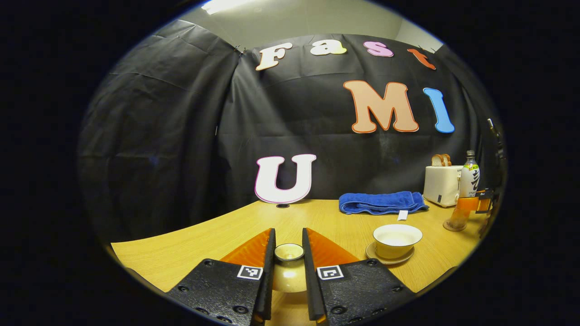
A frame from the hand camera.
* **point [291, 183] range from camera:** 776 millimeters
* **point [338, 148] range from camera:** 697 millimeters
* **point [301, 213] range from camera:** 497 millimeters
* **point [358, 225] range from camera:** 352 millimeters
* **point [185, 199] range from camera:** 570 millimeters
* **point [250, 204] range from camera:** 616 millimeters
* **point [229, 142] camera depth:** 783 millimeters
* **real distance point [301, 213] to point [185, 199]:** 582 millimeters
